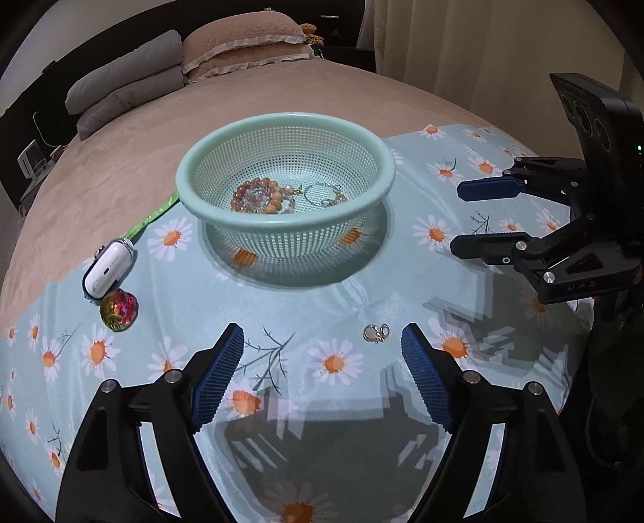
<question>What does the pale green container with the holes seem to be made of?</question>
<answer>Plastic</answer>
<question>What's the distance from my viewpoint to the spot at [463, 81]? Round it.</question>
<answer>0.89 meters</answer>
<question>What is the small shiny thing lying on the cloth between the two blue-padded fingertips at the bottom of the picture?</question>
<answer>It looks like a pair of small metal rings or earrings.</answer>
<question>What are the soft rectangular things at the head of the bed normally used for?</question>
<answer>Resting your head on</answer>
<question>In the actual world, the spot at [311, 458] is how far from the basket located at [183, 177]? Round it.</question>
<answer>0.25 meters</answer>
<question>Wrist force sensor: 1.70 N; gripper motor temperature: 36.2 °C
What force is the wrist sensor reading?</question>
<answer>The wrist force sensor reads 1.70 N.</answer>
